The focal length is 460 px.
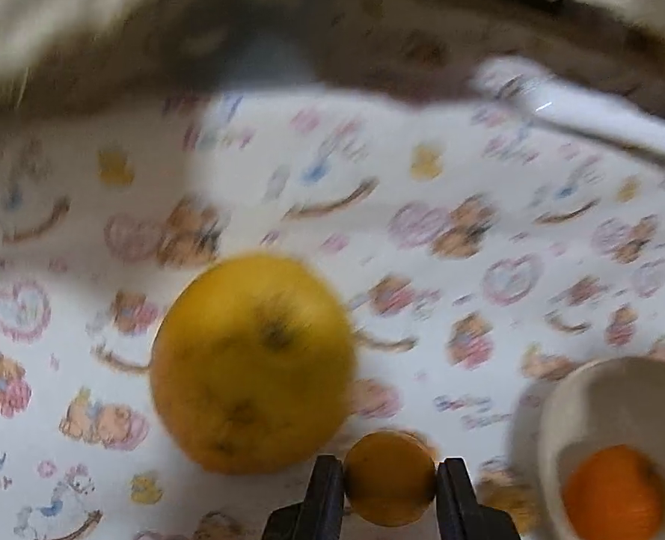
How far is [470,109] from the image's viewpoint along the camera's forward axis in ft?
0.642

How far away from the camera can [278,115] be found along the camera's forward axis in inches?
6.99

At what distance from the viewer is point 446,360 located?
25.5cm

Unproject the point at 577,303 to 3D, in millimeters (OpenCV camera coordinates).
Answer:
(161, 18, 272)

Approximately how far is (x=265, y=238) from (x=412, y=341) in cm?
10.2

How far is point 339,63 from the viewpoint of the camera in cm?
25.6

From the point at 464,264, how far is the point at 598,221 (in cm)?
9.1

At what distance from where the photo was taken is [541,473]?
0.166m

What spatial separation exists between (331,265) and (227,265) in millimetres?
63

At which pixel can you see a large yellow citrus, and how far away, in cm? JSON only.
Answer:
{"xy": [253, 365], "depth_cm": 15.2}

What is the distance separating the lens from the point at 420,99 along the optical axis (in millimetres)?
193

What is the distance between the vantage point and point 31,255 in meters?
0.178

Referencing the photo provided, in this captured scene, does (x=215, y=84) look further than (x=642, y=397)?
No

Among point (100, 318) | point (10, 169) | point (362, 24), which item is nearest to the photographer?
point (10, 169)

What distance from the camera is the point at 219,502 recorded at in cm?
17.7

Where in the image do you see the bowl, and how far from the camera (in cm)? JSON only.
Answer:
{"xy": [552, 421], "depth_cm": 19.4}

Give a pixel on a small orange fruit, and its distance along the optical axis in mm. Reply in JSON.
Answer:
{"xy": [389, 479], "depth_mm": 116}

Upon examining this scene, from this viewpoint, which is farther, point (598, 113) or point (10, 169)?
point (598, 113)

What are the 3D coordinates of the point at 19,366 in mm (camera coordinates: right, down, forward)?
(-166, 42, 197)

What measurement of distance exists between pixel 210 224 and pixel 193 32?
8.6 centimetres
